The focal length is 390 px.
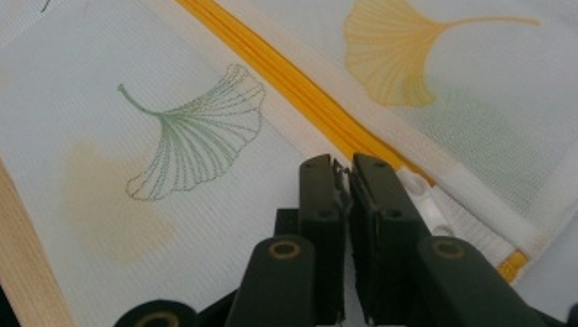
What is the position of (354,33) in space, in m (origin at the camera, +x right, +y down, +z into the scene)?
(0.023, -0.045, 0.133)

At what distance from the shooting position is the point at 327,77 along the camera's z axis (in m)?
0.129

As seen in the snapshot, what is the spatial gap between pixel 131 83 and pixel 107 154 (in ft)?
0.108

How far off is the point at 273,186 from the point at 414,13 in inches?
3.08

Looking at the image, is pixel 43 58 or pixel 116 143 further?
pixel 43 58

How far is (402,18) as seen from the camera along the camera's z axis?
0.131 m

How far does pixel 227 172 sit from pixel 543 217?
0.090 meters

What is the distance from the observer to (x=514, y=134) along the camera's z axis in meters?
0.107

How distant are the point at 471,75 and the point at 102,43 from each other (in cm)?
14.1

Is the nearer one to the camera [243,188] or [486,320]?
[486,320]

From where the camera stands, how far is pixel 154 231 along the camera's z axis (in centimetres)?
10.9

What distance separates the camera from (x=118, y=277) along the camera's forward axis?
0.104m

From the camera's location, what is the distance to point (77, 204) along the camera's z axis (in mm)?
122

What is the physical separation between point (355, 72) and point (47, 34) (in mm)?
137

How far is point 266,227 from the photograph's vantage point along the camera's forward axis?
101 mm

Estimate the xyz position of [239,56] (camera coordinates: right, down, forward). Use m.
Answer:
(-0.017, -0.038, 0.141)

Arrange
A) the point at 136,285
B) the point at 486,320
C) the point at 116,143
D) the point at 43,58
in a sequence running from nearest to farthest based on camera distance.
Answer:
the point at 486,320 < the point at 136,285 < the point at 116,143 < the point at 43,58

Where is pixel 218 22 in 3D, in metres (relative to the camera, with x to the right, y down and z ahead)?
(-0.027, -0.054, 0.149)

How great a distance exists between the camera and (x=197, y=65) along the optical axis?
144 mm

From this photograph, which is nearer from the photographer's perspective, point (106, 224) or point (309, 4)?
point (106, 224)

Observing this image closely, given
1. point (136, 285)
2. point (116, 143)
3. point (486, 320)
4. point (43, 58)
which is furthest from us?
point (43, 58)

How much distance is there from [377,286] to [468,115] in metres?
0.068

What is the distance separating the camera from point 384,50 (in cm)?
12.8
